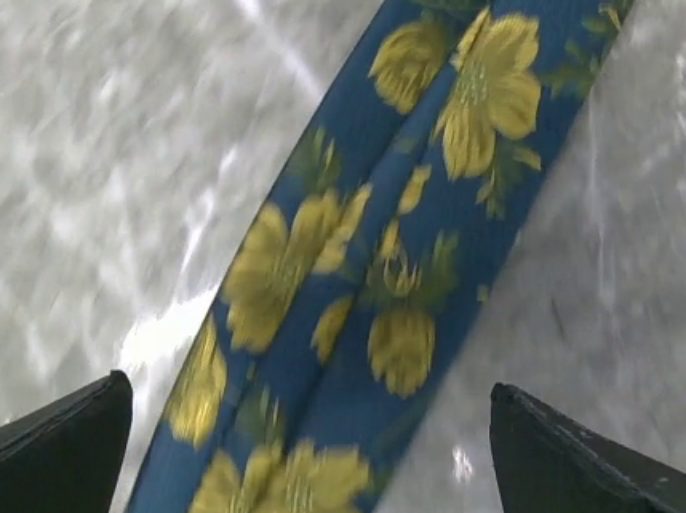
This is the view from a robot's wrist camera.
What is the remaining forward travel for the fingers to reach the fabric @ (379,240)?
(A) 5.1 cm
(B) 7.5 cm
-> A
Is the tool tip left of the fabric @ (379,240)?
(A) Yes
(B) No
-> A
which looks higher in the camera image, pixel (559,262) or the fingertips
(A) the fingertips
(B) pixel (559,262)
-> B
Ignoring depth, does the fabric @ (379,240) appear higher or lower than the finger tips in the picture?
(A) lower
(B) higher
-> B
